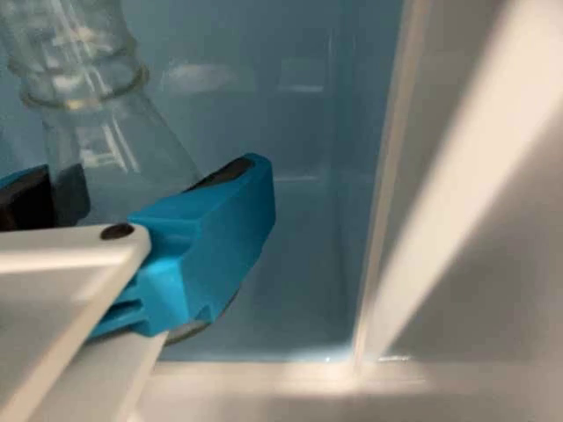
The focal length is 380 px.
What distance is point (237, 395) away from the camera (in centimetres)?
16.0

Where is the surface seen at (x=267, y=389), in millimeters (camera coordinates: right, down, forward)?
(-4, 74, 162)

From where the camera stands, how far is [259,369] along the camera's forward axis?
0.547 ft

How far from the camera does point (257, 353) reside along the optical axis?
171 millimetres

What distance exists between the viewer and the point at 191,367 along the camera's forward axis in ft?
0.548

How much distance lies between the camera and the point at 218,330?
179 millimetres

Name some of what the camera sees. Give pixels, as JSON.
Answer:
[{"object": "flask", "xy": [106, 132]}]

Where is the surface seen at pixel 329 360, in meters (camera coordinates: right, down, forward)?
(0.023, 0.065, 0.169)

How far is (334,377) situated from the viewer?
0.164 m

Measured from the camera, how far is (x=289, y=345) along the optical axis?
0.173m

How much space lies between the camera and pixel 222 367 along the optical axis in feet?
0.549
